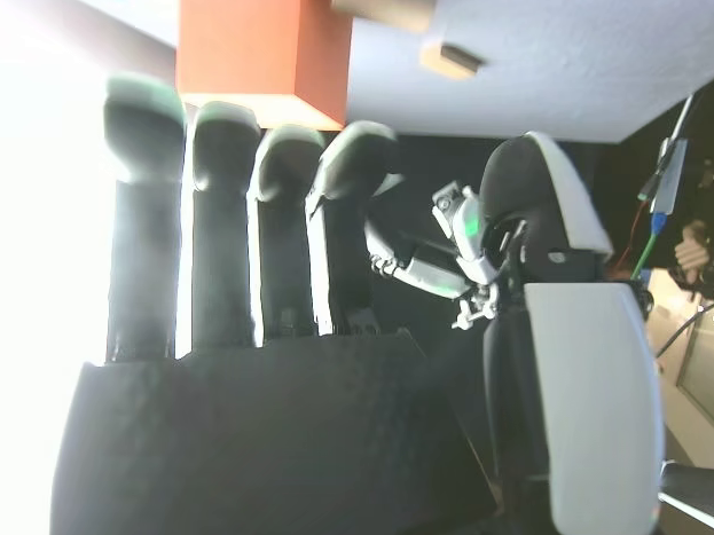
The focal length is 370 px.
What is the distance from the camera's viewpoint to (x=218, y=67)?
10.27 inches

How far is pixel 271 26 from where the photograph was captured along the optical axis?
0.811 ft

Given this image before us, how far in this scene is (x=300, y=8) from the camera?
0.796 feet

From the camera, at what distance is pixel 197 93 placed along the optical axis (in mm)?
268

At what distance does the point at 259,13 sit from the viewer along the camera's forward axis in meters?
0.25

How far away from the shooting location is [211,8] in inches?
10.14

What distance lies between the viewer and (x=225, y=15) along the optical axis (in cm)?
25.5
